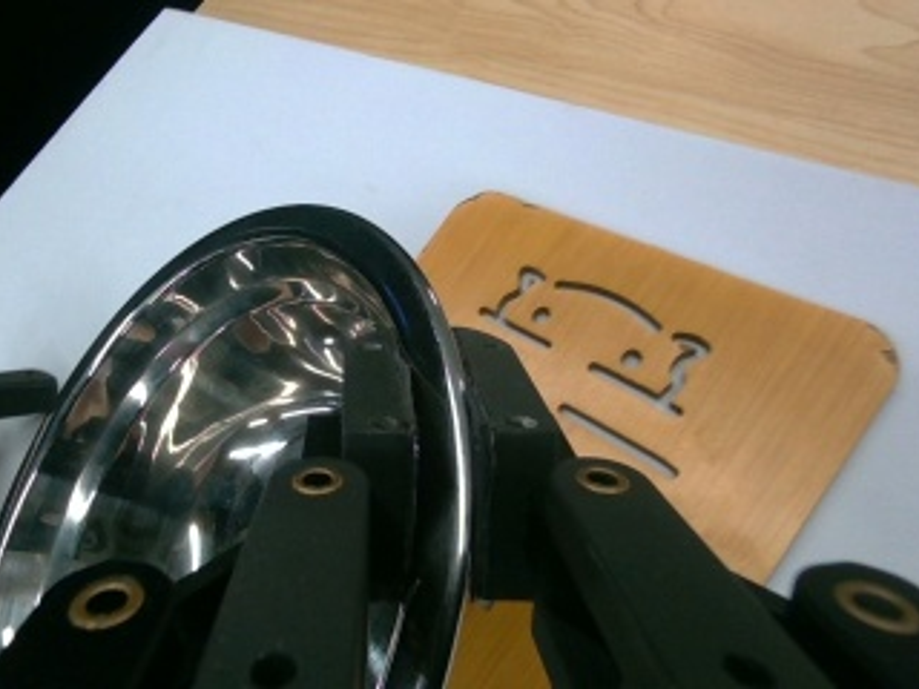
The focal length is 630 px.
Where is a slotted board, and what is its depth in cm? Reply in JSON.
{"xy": [713, 380], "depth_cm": 16.6}
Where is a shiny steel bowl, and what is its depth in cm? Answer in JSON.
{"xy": [205, 377], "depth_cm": 17.8}
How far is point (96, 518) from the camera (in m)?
0.177
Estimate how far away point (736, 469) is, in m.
0.155
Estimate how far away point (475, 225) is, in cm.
22.7
